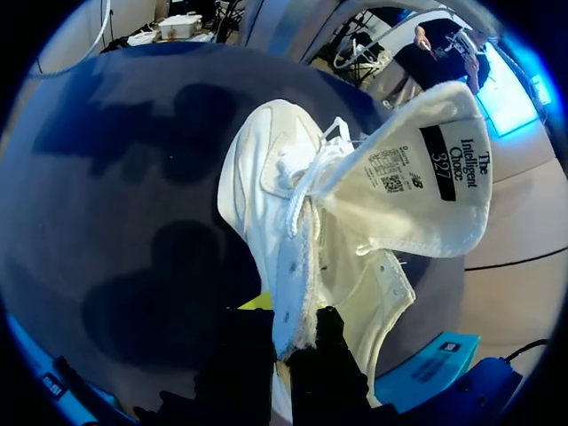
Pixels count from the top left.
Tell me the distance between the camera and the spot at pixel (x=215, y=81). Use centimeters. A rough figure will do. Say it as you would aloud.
Twenty-three centimetres.
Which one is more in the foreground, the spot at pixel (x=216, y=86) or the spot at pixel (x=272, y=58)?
The spot at pixel (x=216, y=86).
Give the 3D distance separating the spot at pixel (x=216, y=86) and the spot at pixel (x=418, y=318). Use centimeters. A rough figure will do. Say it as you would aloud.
Fifty-eight centimetres.
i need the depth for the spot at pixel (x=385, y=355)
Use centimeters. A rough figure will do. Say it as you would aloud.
Twenty-four centimetres.
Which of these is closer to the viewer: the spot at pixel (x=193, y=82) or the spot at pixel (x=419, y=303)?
The spot at pixel (x=193, y=82).
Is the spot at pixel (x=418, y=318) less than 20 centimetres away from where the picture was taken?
No.
